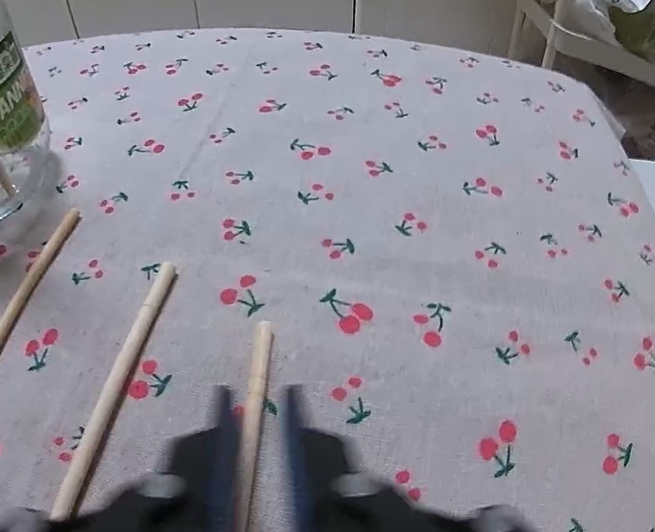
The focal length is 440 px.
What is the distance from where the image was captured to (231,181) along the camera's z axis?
18.5 cm

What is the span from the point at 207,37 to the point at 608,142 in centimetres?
26.4

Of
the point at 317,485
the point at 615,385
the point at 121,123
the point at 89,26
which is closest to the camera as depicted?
the point at 317,485

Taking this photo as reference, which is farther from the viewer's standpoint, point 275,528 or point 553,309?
point 553,309

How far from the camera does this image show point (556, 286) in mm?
158

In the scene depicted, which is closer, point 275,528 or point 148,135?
point 275,528

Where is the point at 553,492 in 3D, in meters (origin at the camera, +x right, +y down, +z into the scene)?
(0.074, 0.068, 0.112)

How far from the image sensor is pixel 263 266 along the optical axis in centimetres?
15.9

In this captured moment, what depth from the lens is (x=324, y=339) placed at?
0.142 metres

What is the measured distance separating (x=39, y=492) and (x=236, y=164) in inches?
6.07

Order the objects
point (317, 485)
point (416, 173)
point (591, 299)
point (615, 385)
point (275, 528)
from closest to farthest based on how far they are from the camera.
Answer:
point (317, 485)
point (275, 528)
point (615, 385)
point (591, 299)
point (416, 173)

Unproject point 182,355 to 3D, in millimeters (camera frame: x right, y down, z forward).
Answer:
(-47, 29, 136)

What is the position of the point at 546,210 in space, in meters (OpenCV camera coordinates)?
(0.100, -0.026, 0.182)

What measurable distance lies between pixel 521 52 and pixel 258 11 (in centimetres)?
59.3

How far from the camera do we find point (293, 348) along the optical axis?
0.140m

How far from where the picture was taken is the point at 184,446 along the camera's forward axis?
88 mm

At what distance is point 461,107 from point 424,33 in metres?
0.801

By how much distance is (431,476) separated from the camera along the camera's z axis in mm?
117

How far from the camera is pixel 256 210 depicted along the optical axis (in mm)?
175

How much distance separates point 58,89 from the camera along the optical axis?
9.34 inches

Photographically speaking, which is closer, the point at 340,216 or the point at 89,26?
the point at 340,216

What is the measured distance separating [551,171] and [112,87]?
9.98 inches

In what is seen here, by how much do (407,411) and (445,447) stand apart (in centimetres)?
1.7
